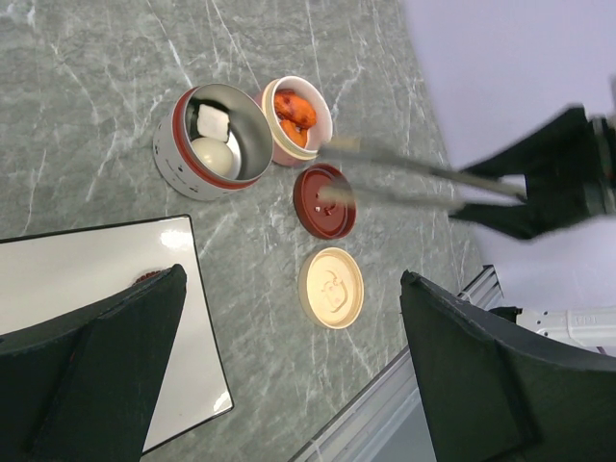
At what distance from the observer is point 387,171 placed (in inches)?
28.43

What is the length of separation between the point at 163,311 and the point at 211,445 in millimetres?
346

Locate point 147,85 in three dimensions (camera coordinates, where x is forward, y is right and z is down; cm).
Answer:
(42.7, -18.2, -16.9)

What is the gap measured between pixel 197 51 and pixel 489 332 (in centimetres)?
50.6

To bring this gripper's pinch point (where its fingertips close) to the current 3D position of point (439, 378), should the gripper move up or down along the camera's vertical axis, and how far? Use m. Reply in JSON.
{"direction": "down", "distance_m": 0.023}

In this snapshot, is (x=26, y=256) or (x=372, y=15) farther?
(x=372, y=15)

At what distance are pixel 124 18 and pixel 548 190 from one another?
1.543ft

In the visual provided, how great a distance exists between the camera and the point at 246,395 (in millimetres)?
442

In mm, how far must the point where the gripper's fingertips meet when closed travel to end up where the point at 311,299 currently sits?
382

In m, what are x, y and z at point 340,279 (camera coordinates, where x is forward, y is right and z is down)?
(0.570, 0.050, 0.070)

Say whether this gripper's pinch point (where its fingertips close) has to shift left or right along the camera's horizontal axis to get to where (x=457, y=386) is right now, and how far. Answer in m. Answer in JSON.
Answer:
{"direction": "right", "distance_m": 0.043}

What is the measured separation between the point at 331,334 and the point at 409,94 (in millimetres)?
572

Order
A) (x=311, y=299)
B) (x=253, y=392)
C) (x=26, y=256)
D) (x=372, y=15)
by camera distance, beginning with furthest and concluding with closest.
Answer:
(x=372, y=15)
(x=311, y=299)
(x=253, y=392)
(x=26, y=256)

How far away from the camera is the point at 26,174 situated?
33.5 cm

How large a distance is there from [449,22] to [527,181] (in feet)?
2.362

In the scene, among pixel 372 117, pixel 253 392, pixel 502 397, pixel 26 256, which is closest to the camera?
pixel 502 397

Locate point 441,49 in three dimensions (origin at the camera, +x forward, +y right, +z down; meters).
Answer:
(0.902, 0.325, -0.444)

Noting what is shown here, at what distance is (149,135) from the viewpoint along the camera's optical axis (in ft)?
1.373

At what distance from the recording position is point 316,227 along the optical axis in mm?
540

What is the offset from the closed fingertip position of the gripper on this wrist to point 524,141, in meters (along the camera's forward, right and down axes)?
(0.173, 0.194, -0.098)

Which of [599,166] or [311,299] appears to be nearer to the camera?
[599,166]

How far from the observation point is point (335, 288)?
56.2cm

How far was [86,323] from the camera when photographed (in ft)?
0.290

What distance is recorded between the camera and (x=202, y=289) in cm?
40.9

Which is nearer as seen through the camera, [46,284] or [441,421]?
[441,421]

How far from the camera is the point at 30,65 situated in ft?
1.155

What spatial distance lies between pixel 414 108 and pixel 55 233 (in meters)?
0.743
